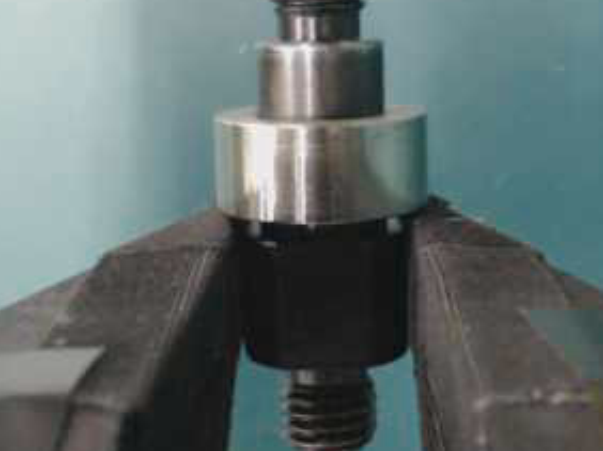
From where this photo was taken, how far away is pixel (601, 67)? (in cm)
21.8 centimeters from the camera.
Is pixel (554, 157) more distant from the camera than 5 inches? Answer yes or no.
Yes.
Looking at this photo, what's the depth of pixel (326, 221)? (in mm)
Close to 141 millimeters.
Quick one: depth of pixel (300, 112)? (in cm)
Pixel (300, 112) sits about 14.4 centimeters away.
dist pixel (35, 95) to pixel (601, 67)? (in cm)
Looks like 9.2 centimeters.
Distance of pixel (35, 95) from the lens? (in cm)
Close to 22.9 centimeters.
